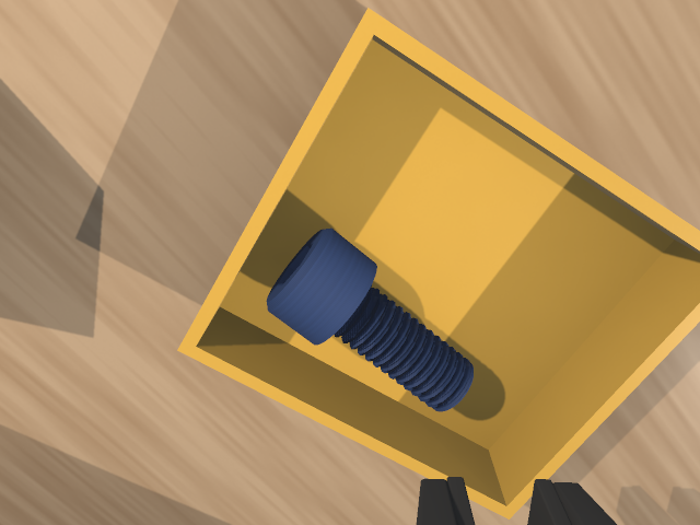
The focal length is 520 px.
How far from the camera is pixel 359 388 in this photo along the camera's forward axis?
182 millimetres

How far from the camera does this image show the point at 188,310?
0.182 meters

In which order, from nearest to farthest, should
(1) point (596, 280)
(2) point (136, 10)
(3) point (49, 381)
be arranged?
(2) point (136, 10) < (1) point (596, 280) < (3) point (49, 381)

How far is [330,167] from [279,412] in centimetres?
9.5

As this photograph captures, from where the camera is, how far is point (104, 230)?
17.2cm

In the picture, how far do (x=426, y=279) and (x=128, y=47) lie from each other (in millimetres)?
114

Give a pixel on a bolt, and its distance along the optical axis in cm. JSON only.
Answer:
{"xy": [371, 326], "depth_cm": 15.3}

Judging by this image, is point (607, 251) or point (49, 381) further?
point (49, 381)

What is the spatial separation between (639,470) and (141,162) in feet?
0.699

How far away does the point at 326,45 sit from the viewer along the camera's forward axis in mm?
150

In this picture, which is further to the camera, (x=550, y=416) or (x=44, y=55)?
(x=550, y=416)

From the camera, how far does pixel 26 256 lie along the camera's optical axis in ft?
0.578

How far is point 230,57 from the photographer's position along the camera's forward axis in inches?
5.98

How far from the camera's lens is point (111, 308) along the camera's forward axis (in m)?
0.182

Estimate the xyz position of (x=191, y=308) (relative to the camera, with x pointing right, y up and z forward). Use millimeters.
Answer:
(-55, -16, 182)

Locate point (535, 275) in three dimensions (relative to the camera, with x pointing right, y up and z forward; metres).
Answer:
(0.061, -0.004, 0.170)

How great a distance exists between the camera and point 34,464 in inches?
8.19

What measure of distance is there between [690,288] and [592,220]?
3.3 cm

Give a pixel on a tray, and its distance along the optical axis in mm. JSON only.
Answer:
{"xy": [462, 267], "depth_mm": 170}
